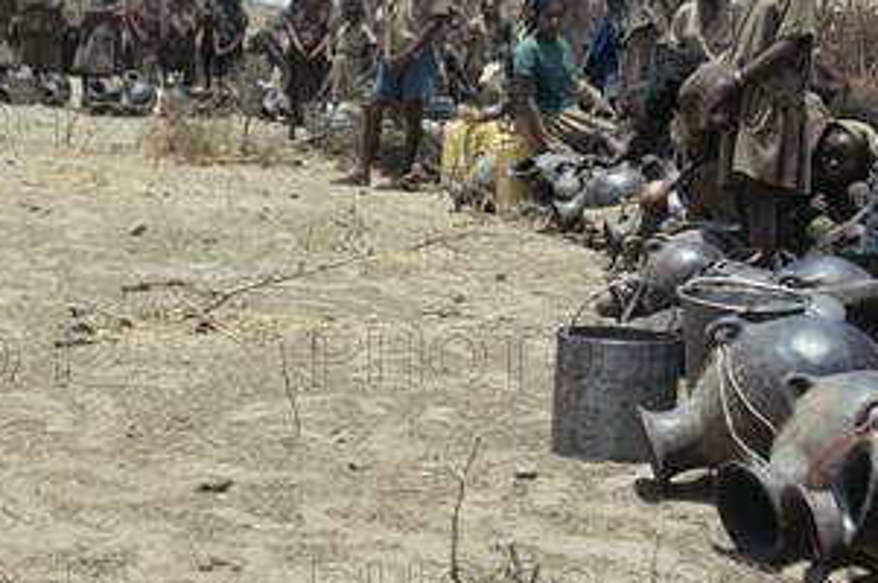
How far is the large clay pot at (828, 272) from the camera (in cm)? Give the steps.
Endpoints: (777, 281), (868, 271)
Real size ≈ 32.6 cm
Size in the image = sqrt((868 - 777)^2 + (281 - 271)^2) = 92 px
Focal length ≈ 1580 px
Depth = focal length * real size / size in the image = 1580 * 32.6 / 92 = 559.9 cm
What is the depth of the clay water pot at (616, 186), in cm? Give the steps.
Endpoints: (586, 192), (646, 176)
Real size ≈ 38.6 cm
Size in the image = sqrt((646 - 586)^2 + (192 - 176)^2) = 62 px
Depth = focal length * real size / size in the image = 1580 * 38.6 / 62 = 983.7 cm
